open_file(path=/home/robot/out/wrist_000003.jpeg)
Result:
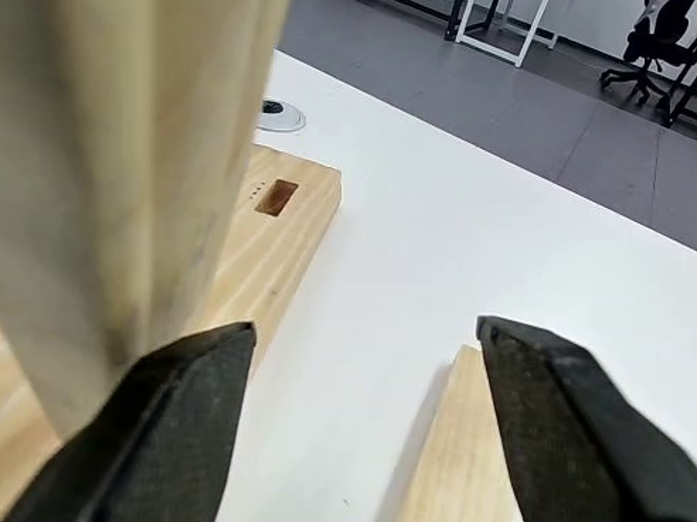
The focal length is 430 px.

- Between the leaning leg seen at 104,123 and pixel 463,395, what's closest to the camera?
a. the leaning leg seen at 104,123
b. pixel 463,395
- a
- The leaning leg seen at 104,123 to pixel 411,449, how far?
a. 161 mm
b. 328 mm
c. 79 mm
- a
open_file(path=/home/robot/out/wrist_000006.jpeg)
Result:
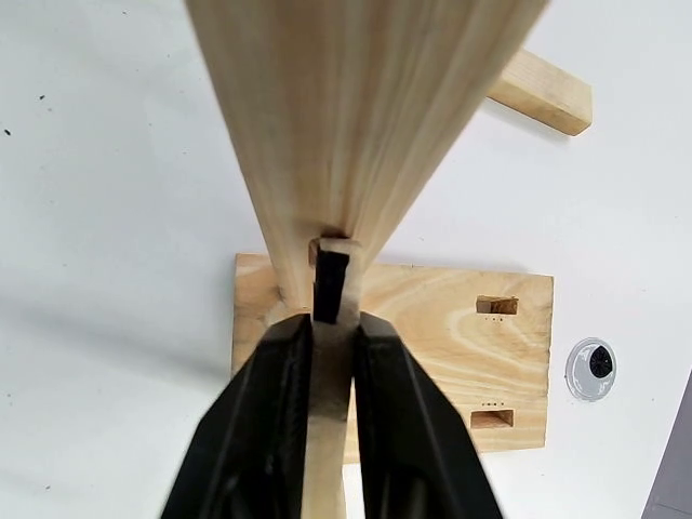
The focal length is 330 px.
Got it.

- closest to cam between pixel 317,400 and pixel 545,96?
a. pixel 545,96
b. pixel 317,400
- b
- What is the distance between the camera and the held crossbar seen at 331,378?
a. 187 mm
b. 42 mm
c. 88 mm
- c
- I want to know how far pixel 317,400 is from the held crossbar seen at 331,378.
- 7 mm
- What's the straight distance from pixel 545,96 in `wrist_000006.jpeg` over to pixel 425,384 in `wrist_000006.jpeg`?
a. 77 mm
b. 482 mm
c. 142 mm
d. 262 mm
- d
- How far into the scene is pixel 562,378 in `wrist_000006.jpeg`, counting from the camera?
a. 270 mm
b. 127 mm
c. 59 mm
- a
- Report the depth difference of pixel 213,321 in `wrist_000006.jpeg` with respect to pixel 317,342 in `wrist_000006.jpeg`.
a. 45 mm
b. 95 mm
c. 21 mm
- b
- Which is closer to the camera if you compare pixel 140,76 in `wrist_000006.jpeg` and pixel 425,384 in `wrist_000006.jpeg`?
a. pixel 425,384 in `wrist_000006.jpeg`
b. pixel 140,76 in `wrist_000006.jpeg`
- a
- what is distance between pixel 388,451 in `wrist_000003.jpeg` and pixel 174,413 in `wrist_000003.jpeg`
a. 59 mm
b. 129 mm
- b
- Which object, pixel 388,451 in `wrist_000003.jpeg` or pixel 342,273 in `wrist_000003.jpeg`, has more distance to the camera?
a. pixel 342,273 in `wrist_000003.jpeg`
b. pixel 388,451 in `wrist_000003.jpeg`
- a
